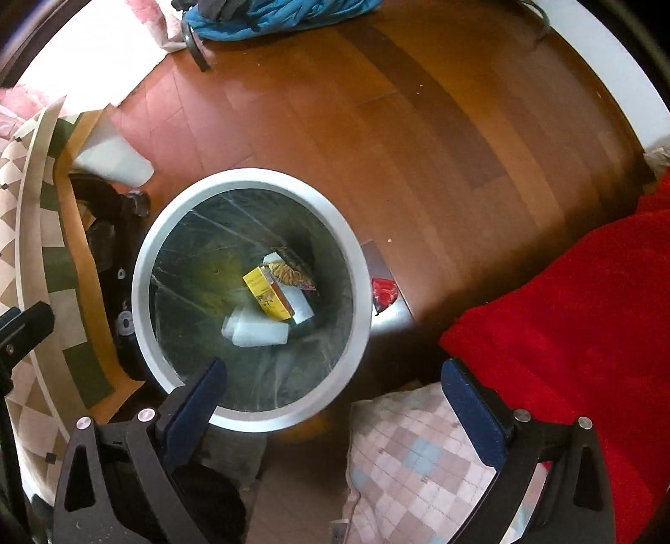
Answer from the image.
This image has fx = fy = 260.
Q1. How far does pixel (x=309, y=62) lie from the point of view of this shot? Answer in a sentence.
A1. The camera is separated from pixel (x=309, y=62) by 50.6cm.

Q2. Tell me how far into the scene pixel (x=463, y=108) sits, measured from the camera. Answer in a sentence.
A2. Looking through the camera, pixel (x=463, y=108) is about 47.5cm away.

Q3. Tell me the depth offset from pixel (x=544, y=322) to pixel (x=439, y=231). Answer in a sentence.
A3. From the camera, pixel (x=439, y=231) is more distant than pixel (x=544, y=322) by 25.0cm.

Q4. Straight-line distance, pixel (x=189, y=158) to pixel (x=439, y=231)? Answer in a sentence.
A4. The estimated distance from pixel (x=439, y=231) to pixel (x=189, y=158) is 57.8cm.

